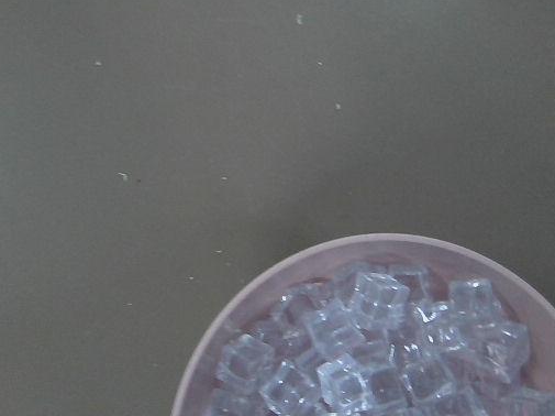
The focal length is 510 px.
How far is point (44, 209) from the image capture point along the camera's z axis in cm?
34.6

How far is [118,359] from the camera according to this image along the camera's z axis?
0.331 metres

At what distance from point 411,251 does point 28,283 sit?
9.79 inches

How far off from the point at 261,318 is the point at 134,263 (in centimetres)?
10.9

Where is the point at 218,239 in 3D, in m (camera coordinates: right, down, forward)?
(-0.040, 0.021, 0.341)

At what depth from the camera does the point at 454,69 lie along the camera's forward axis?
1.166 feet

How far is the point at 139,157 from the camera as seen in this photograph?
0.350 meters

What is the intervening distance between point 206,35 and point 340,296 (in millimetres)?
210

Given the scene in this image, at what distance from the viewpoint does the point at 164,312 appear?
33.5 centimetres

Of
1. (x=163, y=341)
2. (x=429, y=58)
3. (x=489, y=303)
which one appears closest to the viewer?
(x=489, y=303)

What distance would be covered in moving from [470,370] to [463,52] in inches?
8.38

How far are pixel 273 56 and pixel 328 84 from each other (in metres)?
0.044

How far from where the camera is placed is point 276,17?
36.3cm

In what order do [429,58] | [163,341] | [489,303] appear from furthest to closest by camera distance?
[429,58]
[163,341]
[489,303]

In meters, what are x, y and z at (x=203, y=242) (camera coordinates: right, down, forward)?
(-0.049, 0.023, 0.341)

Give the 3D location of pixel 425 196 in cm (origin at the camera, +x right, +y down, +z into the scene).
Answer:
(9.9, -0.8, 34.3)

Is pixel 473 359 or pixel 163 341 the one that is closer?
pixel 473 359

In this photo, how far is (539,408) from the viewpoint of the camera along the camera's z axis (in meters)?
0.270

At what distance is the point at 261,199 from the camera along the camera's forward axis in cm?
34.5

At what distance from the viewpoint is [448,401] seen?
0.276 meters

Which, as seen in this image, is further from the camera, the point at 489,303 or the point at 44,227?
the point at 44,227

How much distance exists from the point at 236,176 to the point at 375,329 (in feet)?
0.453
